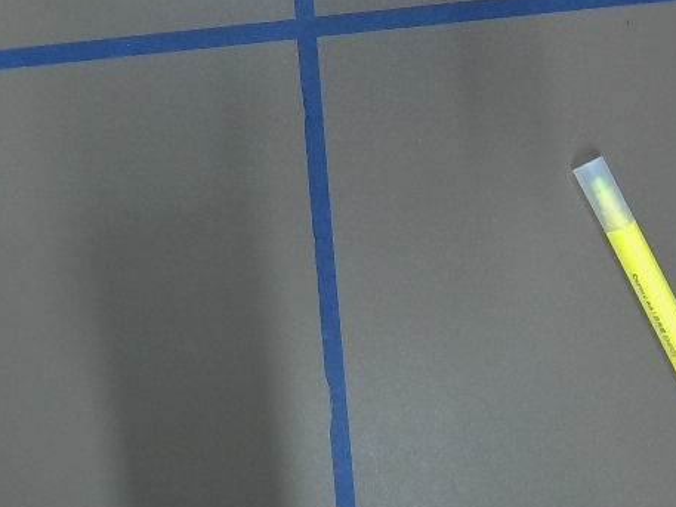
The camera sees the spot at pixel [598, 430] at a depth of 0.352 m.
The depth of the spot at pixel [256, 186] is 0.355 m.
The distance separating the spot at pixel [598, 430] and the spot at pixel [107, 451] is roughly 0.258 m.
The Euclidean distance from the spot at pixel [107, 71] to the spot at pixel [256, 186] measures 0.099 m.
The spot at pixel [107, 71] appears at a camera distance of 0.356 m.
